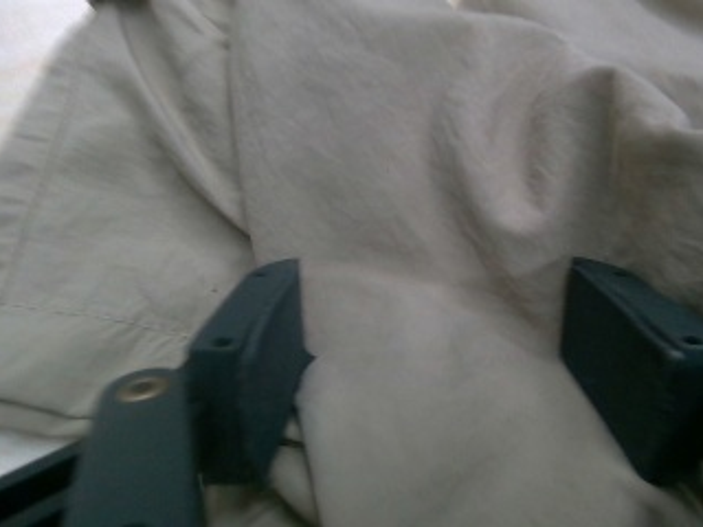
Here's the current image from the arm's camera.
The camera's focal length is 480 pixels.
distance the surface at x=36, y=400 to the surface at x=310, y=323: 0.052 m.
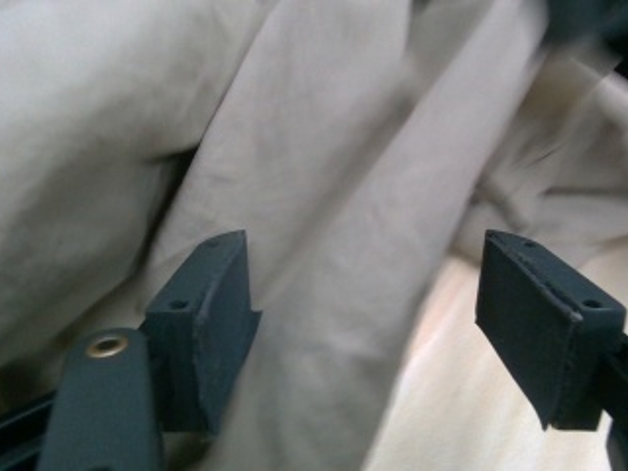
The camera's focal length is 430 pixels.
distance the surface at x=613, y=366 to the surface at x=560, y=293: 0.014 m.
